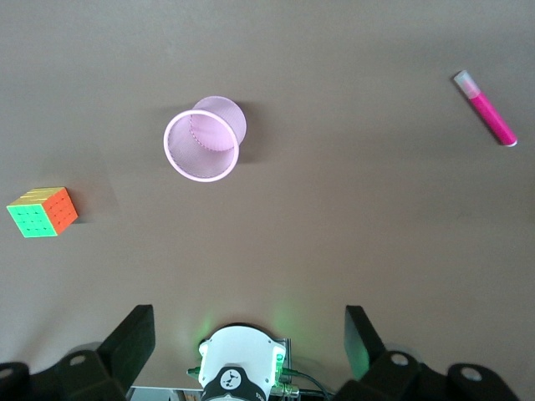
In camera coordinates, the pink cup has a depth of 47.3 cm.
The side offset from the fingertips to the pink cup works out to 8.7 cm left.
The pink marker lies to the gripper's right.
